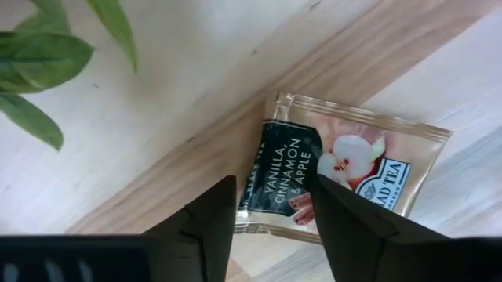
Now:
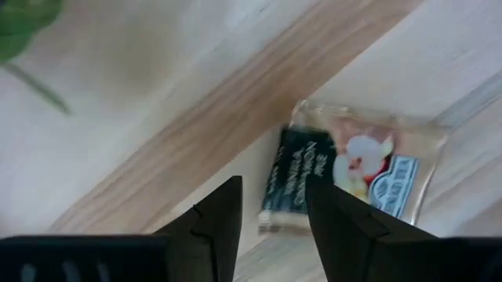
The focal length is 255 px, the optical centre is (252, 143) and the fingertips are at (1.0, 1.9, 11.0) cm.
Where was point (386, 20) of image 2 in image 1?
[455, 24]
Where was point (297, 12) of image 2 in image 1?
[357, 8]
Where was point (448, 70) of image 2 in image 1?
out of view
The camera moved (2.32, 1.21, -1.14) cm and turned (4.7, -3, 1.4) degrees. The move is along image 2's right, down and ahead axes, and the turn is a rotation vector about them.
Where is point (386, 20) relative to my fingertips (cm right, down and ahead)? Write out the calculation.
In image 1: (455, 24)
Lens distortion: small
Without the rotation = (455, 24) rotated by (-4.7, 3, -1.4) degrees = (467, 39)
Parallax in x = 467 - 386 = 81 px
Pixels from centre = 467 - 252 = 215 px
Depth = (focal length * move right - pixels from centre * move ahead) / parallax = (255 * 2.32 - 215 * (-1.14)) / 81 = (591.6 - (-245.1)) / 81 = 836.7 / 81 = 10.3 cm
Right of the camera = (x - centre x) * depth / focal length = (386 - 252) * 10.3 / 255 = 5.4 cm
Down from the camera = (y - centre y) * depth / focal length = (20 - 143) * 10.3 / 255 = -5.0 cm
Offset = (right, down, depth) - fingertips = (5.4, -5.0, 10.3) - (1.0, 1.9, 11.0) = (4.4, -6.9, -0.7) cm
Would closing now pinch that exact spot? no
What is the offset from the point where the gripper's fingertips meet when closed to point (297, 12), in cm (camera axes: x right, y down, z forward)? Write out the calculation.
In image 1: (357, 8)
Lens distortion: small
Without the rotation = (357, 8) rotated by (-4.7, 3, -1.4) degrees = (365, 28)
Parallax in x = 365 - 297 = 68 px
Pixels from centre = 365 - 252 = 113 px
Depth = (focal length * move right - pixels from centre * move ahead) / parallax = (255 * 2.32 - 113 * (-1.14)) / 68 = (591.6 - (-128.82)) / 68 = 720.42 / 68 = 10.6 cm
Right of the camera = (x - centre x) * depth / focal length = (297 - 252) * 10.6 / 255 = 1.9 cm
Down from the camera = (y - centre y) * depth / focal length = (12 - 143) * 10.6 / 255 = -5.4 cm
Offset = (right, down, depth) - fingertips = (1.9, -5.4, 10.6) - (1.0, 1.9, 11.0) = (0.9, -7.3, -0.4) cm
Would closing now pinch that exact spot? no
